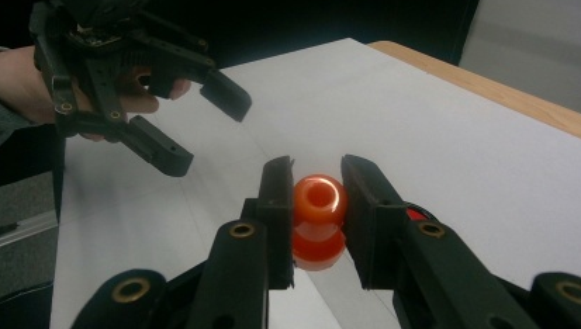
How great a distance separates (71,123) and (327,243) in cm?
15.1

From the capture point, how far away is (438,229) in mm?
70

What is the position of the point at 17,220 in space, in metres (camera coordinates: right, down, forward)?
(-1.050, 0.214, 1.169)

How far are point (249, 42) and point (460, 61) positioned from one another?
1.331 metres

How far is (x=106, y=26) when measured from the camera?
18.9 cm

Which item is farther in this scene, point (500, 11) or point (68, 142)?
point (500, 11)

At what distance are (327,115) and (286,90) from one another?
0.292 feet

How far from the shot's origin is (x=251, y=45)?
68.0 cm

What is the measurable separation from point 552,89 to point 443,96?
4.251 feet

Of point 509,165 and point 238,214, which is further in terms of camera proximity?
point 509,165

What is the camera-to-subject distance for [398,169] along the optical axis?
0.302 meters

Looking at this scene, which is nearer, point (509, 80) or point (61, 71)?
point (61, 71)

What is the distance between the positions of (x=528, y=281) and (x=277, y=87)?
0.358 metres

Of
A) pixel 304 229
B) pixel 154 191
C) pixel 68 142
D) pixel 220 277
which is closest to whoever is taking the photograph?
pixel 220 277

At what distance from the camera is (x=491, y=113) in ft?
1.212

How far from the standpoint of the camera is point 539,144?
320 mm

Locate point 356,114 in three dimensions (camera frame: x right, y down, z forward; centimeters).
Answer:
(8.3, -6.3, 38.3)

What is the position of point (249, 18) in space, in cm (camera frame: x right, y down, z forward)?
(-8.6, -31.0, 64.7)

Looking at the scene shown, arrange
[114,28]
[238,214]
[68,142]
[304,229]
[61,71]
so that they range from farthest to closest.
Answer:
1. [68,142]
2. [238,214]
3. [114,28]
4. [61,71]
5. [304,229]

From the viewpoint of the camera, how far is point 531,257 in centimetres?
22.1

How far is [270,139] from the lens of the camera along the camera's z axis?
0.351 metres

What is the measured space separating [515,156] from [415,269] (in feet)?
1.047

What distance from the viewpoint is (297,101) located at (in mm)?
413
